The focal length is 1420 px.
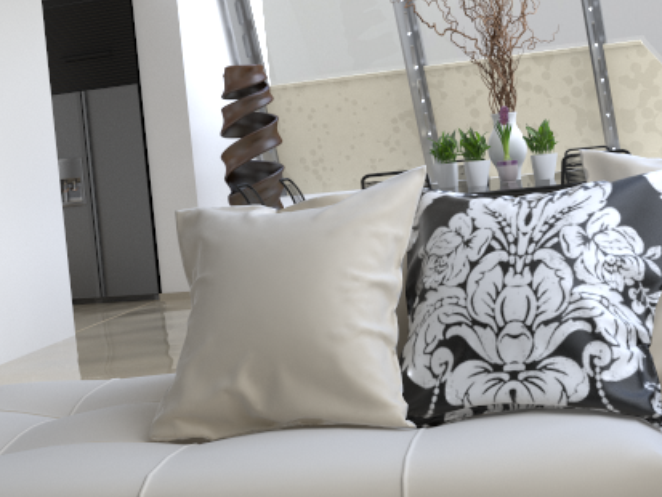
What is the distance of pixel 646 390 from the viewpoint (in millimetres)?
2567

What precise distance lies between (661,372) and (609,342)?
207mm

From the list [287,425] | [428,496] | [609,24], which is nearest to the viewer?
[428,496]

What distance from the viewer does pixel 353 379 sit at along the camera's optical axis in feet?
8.84

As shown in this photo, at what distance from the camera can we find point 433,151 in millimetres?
9025

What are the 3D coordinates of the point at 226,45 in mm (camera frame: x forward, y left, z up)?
(12256, 903, 1758)

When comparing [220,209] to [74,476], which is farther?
[220,209]

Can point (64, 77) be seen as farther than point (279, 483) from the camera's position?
Yes

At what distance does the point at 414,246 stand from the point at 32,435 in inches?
36.1

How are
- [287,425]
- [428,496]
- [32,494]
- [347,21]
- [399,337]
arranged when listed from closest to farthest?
[428,496] < [32,494] < [287,425] < [399,337] < [347,21]

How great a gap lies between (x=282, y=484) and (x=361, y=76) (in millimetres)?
9931

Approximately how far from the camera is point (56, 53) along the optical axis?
39.5 ft

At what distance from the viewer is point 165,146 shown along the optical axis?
11.7 m

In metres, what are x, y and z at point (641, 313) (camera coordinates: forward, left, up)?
(2.69, -0.59, -0.12)

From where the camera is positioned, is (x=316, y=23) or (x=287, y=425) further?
(x=316, y=23)

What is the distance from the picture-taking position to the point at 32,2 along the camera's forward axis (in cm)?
944

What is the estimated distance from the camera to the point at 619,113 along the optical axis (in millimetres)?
11507

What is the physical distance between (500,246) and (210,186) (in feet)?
30.2

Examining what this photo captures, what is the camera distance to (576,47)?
11.4 meters

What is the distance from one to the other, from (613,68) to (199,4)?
347 cm

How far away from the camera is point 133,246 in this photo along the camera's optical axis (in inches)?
468

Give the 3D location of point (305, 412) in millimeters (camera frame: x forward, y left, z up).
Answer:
(2730, 49, -312)

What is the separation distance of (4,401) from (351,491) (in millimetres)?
1396
